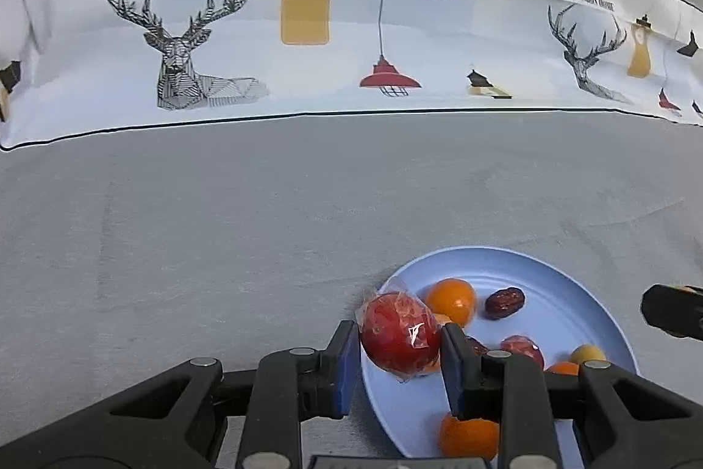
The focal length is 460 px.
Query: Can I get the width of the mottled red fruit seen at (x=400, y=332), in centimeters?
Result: 2.6 cm.
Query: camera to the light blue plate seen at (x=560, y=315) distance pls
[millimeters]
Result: 340 mm.
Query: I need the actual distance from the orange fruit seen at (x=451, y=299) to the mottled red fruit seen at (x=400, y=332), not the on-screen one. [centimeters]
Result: 15.5 cm.
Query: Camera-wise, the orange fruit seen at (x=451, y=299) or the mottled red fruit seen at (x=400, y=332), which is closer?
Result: The mottled red fruit.
